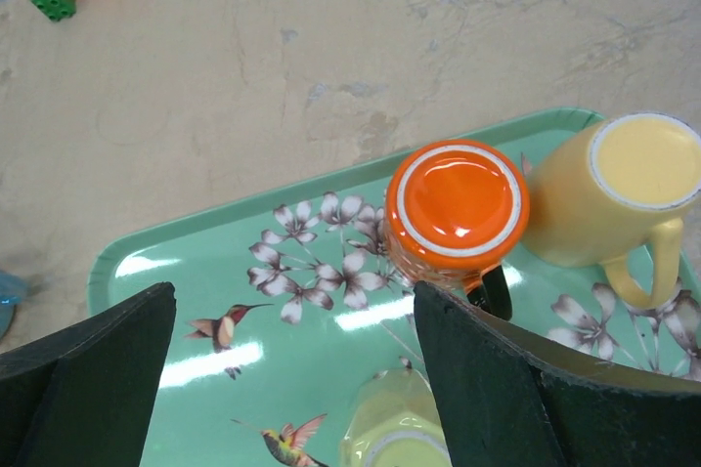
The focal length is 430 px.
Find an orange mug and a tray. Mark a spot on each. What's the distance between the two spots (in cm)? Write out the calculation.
Orange mug: pixel (459, 194), depth ≈ 25.1 cm
Tray: pixel (314, 342), depth ≈ 33.4 cm
Offset across the image ≈ 13.5 cm
Depth offset = 33.4 - 25.1 = 8.3 cm
Straight-line distance = √(offset across the image² + depth offset²) = √(13.5² + 8.3²) = 15.8 cm
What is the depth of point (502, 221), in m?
0.241
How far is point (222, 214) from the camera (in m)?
0.367
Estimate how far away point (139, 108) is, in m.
0.423
